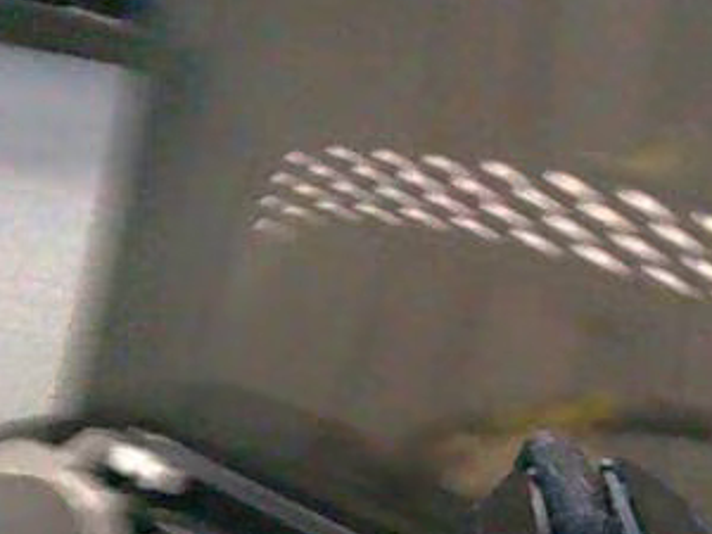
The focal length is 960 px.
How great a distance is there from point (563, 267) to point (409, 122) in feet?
0.279

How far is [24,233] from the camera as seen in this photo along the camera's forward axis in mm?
637

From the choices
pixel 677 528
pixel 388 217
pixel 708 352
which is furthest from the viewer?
pixel 388 217

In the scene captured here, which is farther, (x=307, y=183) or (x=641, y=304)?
(x=307, y=183)

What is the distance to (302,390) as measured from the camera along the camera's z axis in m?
0.387

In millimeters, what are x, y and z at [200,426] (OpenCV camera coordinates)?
(-66, 69, 418)

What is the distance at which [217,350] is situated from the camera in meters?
0.414

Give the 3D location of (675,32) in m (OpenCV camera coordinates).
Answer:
(0.100, -0.073, 0.299)

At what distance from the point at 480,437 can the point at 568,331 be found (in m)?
0.050

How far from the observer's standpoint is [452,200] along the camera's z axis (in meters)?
0.350

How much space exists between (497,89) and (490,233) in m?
0.050

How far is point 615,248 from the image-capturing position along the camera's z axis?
1.009 ft

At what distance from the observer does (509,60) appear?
0.338 m

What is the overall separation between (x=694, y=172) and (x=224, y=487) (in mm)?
225

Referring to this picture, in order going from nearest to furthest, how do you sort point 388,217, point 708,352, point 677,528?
point 677,528
point 708,352
point 388,217

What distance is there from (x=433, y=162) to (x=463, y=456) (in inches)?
4.24

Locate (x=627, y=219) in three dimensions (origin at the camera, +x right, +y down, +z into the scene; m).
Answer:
(0.088, -0.015, 0.305)

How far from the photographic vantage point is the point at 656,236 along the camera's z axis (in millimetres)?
299

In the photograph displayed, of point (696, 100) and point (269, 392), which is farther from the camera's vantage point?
point (269, 392)

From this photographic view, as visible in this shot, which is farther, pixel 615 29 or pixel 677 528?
pixel 615 29

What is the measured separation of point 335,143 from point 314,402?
0.102m

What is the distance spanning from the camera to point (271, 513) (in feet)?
1.252

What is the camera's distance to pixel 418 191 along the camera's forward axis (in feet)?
1.178
